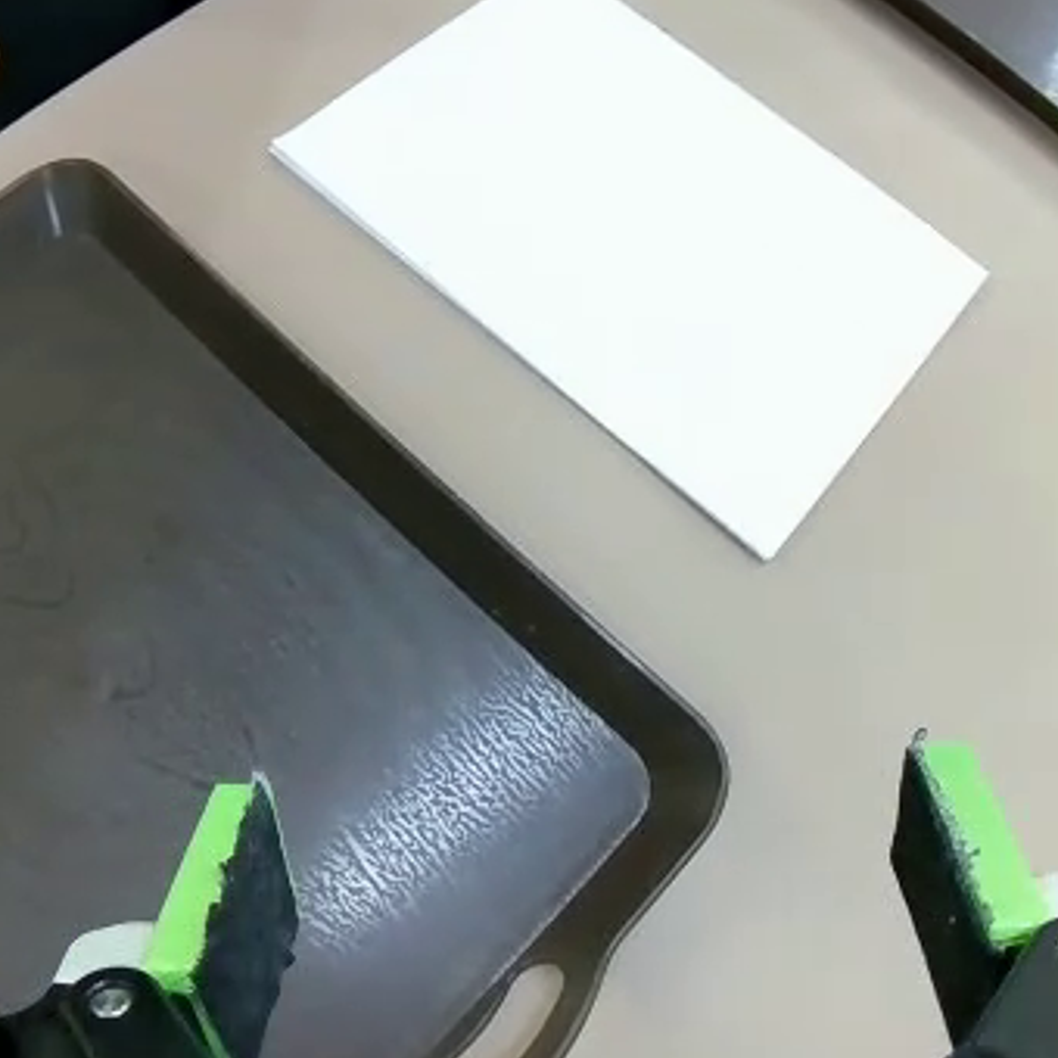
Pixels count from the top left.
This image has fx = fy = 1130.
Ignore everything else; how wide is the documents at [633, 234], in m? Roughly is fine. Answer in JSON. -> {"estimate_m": 0.30}
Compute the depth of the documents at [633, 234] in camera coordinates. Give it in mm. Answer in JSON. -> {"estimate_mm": 528}
